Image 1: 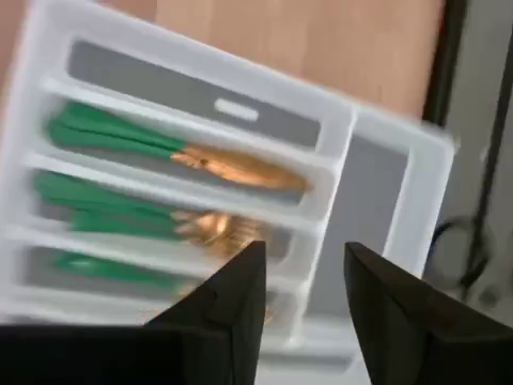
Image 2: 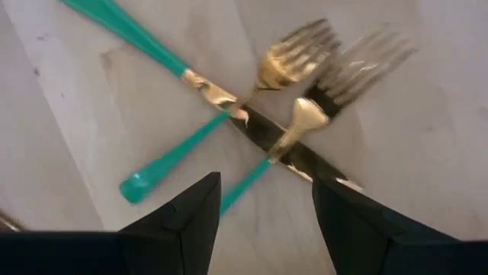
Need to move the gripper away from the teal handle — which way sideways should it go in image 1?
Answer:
Right.
